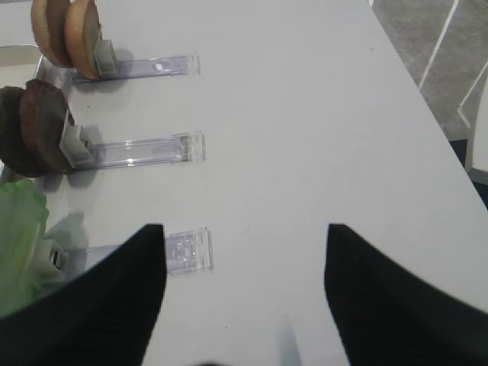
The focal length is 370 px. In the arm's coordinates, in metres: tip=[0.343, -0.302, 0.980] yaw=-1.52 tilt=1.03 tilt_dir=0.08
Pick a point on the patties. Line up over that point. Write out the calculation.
Patties: at (38, 126)
Going straight down, the gripper lands: below the image
Offset right in the image ≈ -0.188 m
Offset up in the image ≈ 0.179 m
Image right, in the arm's axes = (cos(yaw), sin(yaw)) = (cos(-1.52), sin(-1.52)) = (0.051, -0.999)
Image up, in the arm's axes = (-sin(yaw), cos(yaw)) = (0.999, 0.051)
Move = offset right * image right + offset up * image up = -0.188 * (0.051, -0.999) + 0.179 * (0.999, 0.051) = (0.169, 0.197) m
New position = tip + move = (0.343, -0.302) + (0.169, 0.197) = (0.512, -0.105) m
Distance to move = sqrt(0.169^2 + 0.197^2) = 0.260 m
Lined up already (within 0.02 m)? 0.260 >= 0.02, so no
